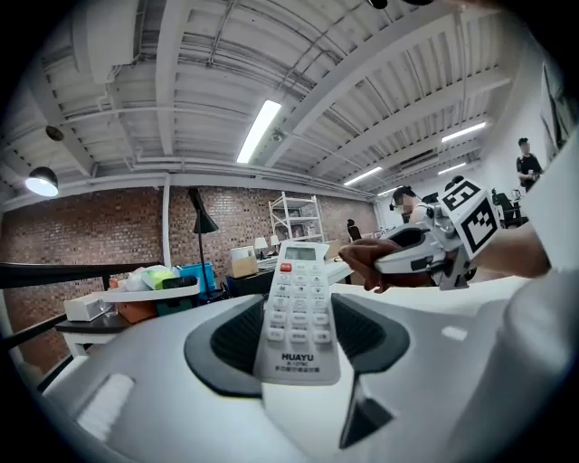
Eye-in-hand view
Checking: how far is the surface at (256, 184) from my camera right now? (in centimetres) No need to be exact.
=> Approx. 309 cm.
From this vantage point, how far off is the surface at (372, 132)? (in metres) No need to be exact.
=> Approx. 2.31 m.
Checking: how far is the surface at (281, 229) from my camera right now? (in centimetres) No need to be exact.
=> Approx. 322 cm.
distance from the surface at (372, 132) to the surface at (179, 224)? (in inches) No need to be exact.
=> Approx. 165 in.
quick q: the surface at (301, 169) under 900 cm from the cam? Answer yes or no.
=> Yes.
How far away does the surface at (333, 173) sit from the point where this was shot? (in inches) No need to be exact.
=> Approx. 165 in.
